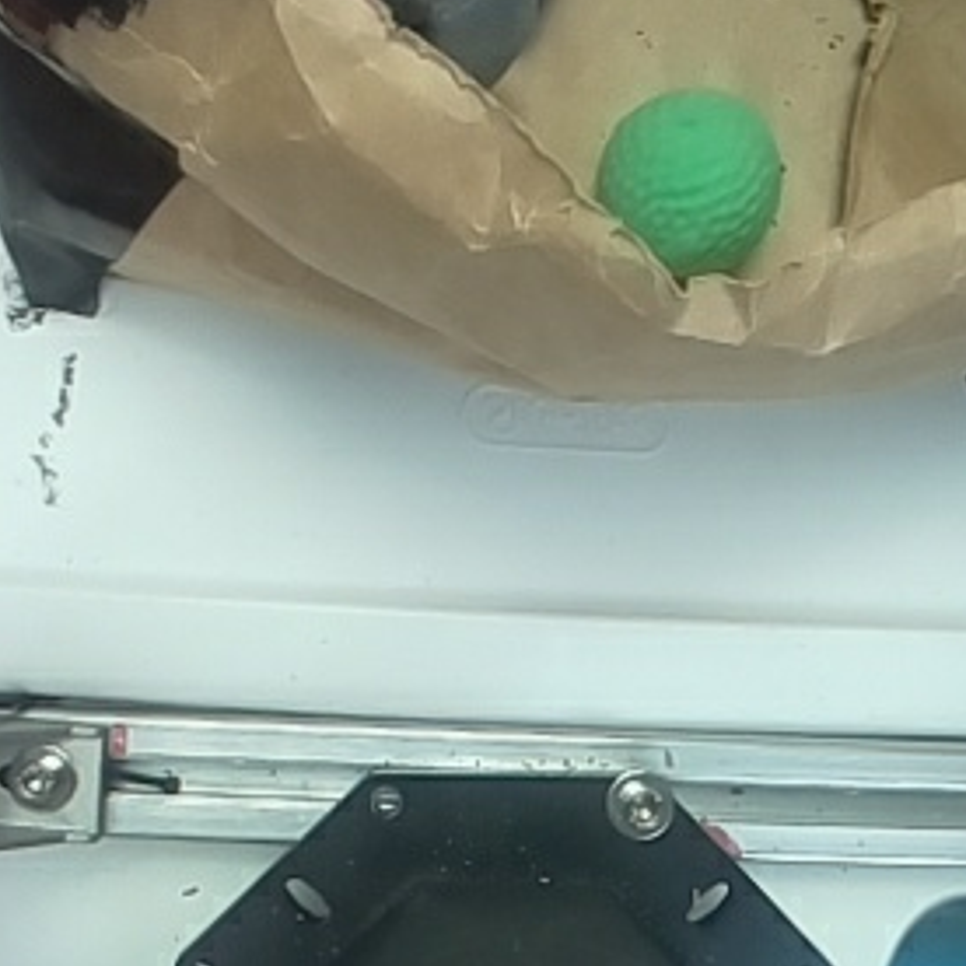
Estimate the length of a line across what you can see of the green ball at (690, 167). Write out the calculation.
Actual span ≈ 4.3 cm
Edge pixels: (634, 111), (760, 237)
Span in the image = √((760 - 634)² + (237 - 111)²) = 178 px
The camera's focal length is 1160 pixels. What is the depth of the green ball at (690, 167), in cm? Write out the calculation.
Distance from the camera = focal length × actual span / span in the image = 1160 × 4.3 / 178 = 28.0 cm
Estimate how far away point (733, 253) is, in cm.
27.7
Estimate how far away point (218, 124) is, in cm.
16.2
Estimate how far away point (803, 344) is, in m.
0.162
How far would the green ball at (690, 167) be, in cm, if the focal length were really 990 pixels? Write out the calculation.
Distance from the camera = focal length × actual span / span in the image = 990 × 4.3 / 178 = 23.9 cm
